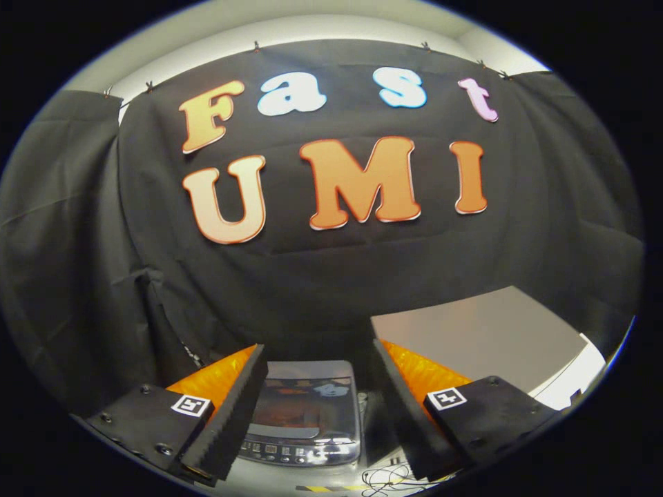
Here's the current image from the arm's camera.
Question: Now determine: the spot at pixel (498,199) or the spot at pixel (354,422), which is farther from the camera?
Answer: The spot at pixel (498,199) is farther.

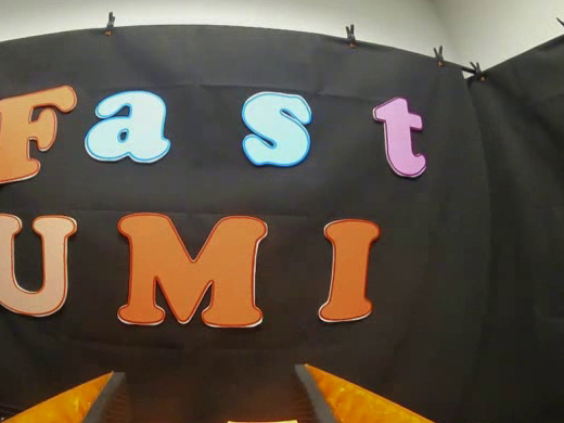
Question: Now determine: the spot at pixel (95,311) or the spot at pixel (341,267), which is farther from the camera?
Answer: The spot at pixel (341,267) is farther.

